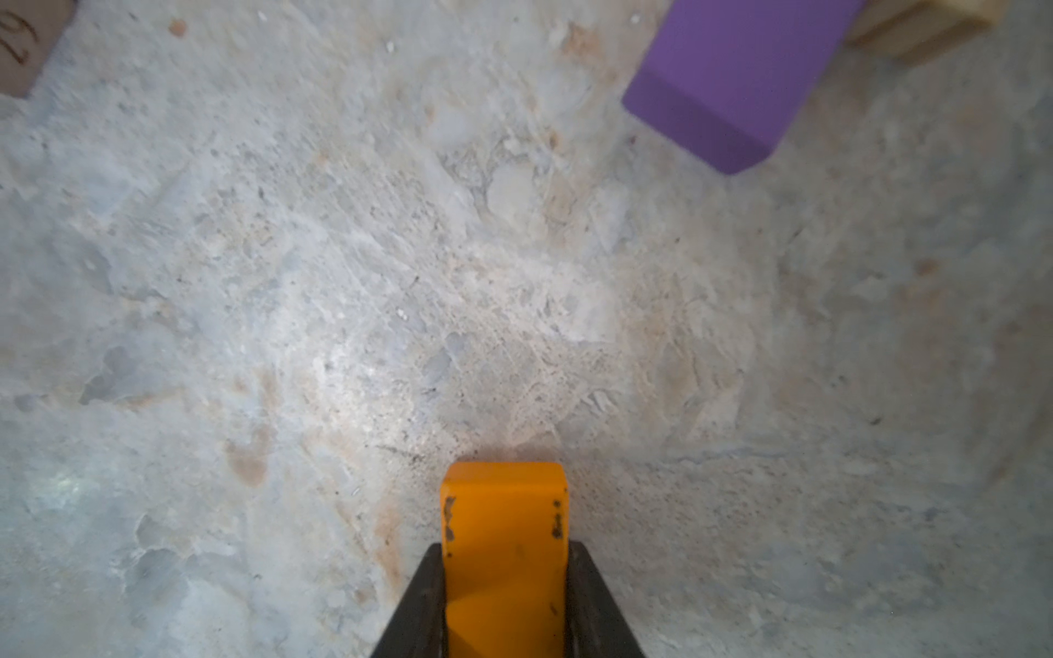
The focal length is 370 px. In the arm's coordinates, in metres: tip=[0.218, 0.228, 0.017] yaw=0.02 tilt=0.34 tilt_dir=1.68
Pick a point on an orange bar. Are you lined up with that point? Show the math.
Orange bar: at (504, 514)
Going straight down, the gripper lands at: (503, 567)
Gap right in the image ≈ 0.000 m
Gap up in the image ≈ 0.019 m
Image right, in the arm's axes = (cos(yaw), sin(yaw)) = (cos(0.02), sin(0.02)) = (1.000, 0.020)
Image up, in the arm's axes = (-sin(yaw), cos(yaw)) = (-0.020, 1.000)
Move = gap right × image right + gap up × image up = 0.000 × (1.000, 0.020) + 0.019 × (-0.020, 1.000) = (0.000, 0.019) m
Target = tip + move = (0.218, 0.228) + (0.000, 0.019) = (0.218, 0.247) m
Distance to move = √(0.000² + 0.019²) = 0.019 m
Lined up (within 0.02 m)? 0.019 < 0.02, so yes
